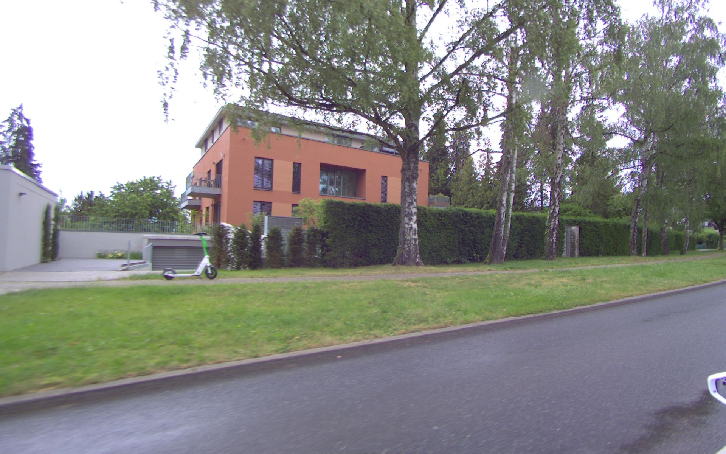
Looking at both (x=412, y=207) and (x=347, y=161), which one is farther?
(x=347, y=161)

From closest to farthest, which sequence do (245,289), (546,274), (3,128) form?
(245,289) < (546,274) < (3,128)

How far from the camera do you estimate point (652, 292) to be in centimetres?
931

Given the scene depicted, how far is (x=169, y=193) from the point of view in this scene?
156 ft

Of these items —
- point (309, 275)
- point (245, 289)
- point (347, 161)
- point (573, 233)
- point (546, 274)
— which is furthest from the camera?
point (347, 161)

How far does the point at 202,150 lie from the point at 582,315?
36.4 meters

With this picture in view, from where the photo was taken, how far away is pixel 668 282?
34.1 feet

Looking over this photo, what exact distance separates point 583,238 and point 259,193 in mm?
22539

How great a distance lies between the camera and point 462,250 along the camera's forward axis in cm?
1898

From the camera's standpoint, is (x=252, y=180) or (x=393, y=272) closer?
(x=393, y=272)

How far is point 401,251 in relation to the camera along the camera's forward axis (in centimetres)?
1411

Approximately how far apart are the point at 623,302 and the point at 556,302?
1.96 m

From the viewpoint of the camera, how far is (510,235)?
20911 millimetres

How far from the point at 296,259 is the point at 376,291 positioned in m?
7.42

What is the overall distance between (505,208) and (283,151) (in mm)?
16687

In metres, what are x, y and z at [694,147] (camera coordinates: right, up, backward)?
(19.44, 4.69, -22.06)

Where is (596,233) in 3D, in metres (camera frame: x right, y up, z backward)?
(16.43, -0.28, -26.56)

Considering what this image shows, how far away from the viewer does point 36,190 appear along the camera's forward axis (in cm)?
1488

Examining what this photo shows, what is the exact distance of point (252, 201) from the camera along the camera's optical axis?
26.1m

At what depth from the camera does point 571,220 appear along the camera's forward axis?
83.7 ft

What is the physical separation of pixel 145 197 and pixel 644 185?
47611 millimetres

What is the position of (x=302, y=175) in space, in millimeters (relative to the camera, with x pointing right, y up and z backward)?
(-4764, 3890, -28010)

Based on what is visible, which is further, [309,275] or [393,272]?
[393,272]
